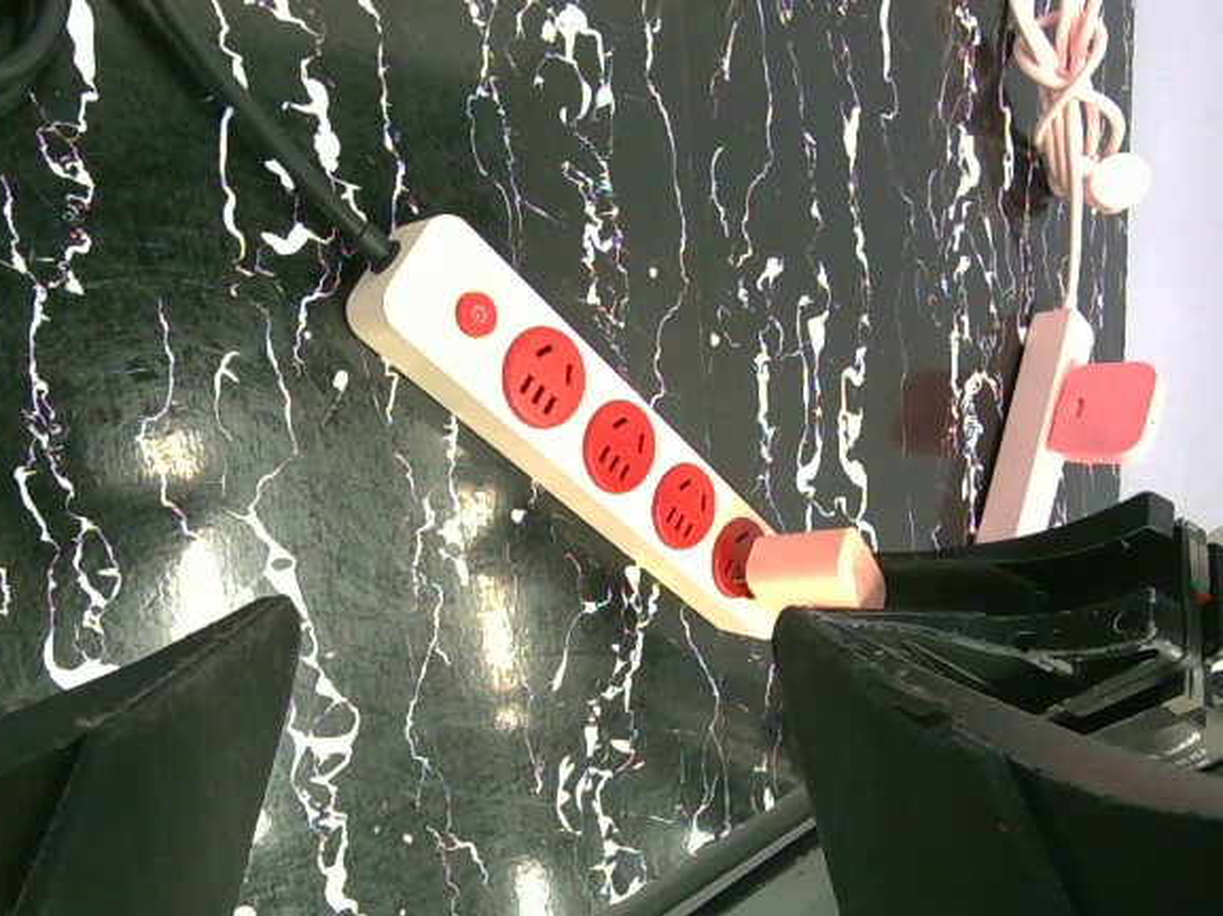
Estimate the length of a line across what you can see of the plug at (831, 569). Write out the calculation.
Physical size ≈ 5.3 cm
Edges: (747, 577), (878, 566)
Size in the image = √((878 − 747)² + (577 − 566)²) = 131 px
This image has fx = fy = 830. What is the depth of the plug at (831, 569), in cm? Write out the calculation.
Distance = focal length × physical size ÷ size in the image = 830 × 5.3 ÷ 131 = 33.6 cm
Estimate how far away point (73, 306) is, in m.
0.235
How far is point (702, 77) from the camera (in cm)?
37.3
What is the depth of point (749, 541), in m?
0.376
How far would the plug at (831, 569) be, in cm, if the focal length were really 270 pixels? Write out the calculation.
Distance = focal length × physical size ÷ size in the image = 270 × 5.3 ÷ 131 = 10.9 cm
